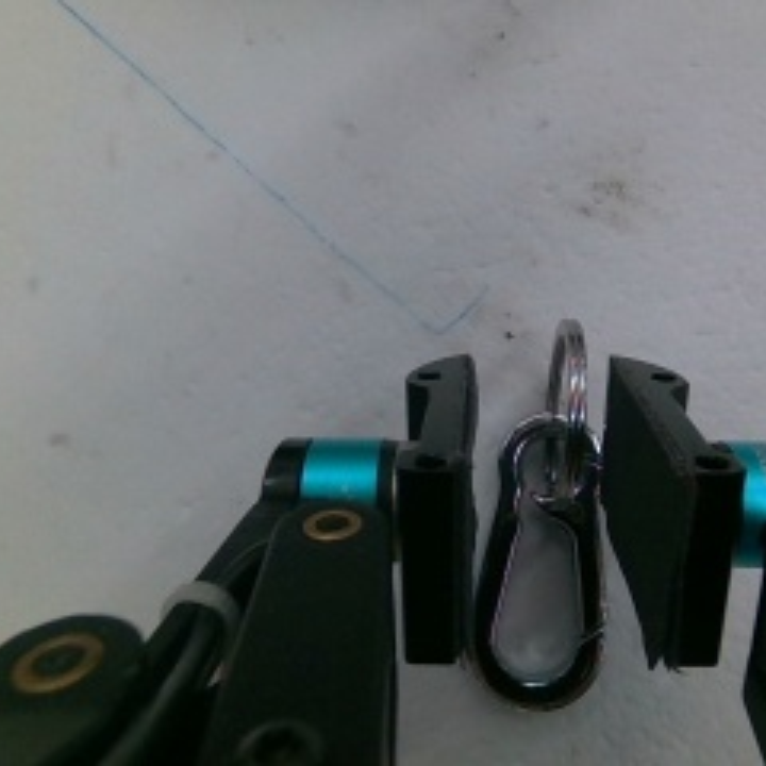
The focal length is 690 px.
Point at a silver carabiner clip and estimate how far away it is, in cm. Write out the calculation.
Pixel: (547, 480)
Edge pixels: (496, 513), (595, 513)
Apparent size = 595 - 496 = 99 px
True size ≈ 1.5 cm
Distance = focal length · true size / apparent size = 690 · 1.5 / 99 = 10.5 cm
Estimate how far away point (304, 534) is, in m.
0.07
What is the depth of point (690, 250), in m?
0.13
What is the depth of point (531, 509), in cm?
10.3
